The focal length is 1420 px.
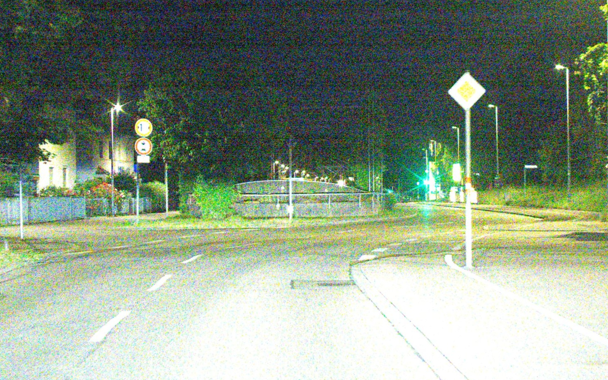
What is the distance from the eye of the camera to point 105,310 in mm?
15934

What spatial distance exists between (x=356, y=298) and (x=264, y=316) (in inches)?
98.0

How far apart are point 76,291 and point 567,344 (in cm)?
858

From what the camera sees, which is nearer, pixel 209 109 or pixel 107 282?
pixel 107 282

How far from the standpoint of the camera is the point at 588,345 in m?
12.1

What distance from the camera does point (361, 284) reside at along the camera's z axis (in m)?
19.6

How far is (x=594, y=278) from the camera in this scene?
18.8 metres

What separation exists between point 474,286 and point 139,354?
24.0ft

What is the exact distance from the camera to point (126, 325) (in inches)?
560

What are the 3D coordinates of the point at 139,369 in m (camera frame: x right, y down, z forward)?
(-1.26, 1.37, 10.89)

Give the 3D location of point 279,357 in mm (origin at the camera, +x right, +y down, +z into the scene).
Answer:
(-199, 1368, 11696)

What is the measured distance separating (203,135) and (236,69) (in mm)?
2687

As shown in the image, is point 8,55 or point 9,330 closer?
point 9,330

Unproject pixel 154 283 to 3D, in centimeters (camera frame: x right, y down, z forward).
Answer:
(-211, 130, 1997)

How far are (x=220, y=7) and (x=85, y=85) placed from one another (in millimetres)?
17370

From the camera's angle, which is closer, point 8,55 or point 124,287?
point 124,287

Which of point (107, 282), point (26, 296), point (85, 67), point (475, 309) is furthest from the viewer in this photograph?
point (85, 67)

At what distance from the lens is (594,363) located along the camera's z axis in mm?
11088

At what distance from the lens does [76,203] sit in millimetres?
64983

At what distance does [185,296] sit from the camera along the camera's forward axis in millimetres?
17476

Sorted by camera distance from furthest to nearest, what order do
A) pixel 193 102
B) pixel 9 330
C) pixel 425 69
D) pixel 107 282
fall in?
pixel 193 102
pixel 425 69
pixel 107 282
pixel 9 330

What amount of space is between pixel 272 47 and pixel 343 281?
32.8 m

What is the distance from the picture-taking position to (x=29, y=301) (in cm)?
1754
